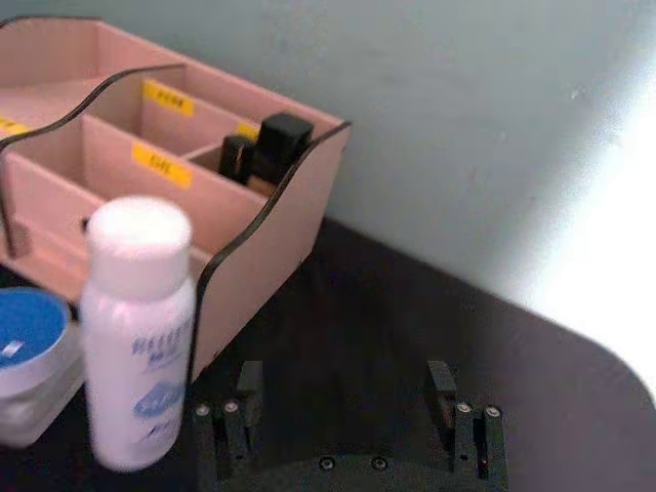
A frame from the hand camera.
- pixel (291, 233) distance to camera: 12 inches
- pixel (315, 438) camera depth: 10 inches
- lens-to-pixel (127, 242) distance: 5 inches
